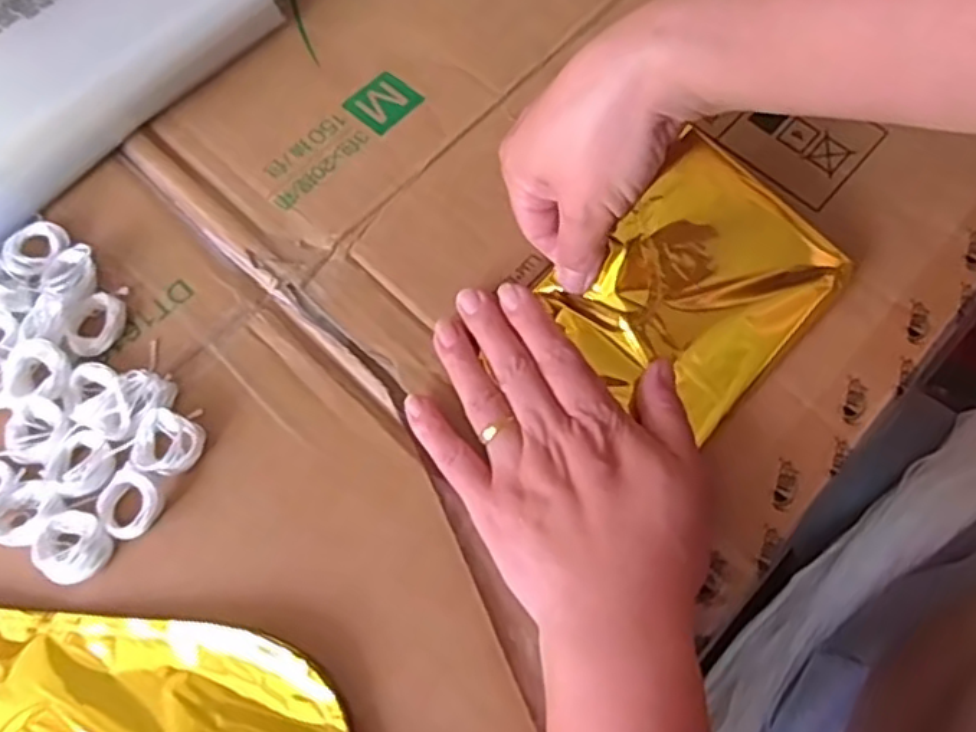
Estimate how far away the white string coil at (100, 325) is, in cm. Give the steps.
Opposite edges: (96, 292), (96, 358)
Real span ≈ 3.1 cm
Span in the image = 358 - 292 = 66 px
Focal length ≈ 810 px
Depth = focal length × real span / span in the image = 810 × 3.1 / 66 = 38.0 cm
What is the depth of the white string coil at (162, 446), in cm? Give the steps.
Opposite edges: (130, 442), (205, 442)
Real span ≈ 3.3 cm
Span in the image = 205 - 130 = 75 px
Depth = focal length × real span / span in the image = 810 × 3.3 / 75 = 35.6 cm
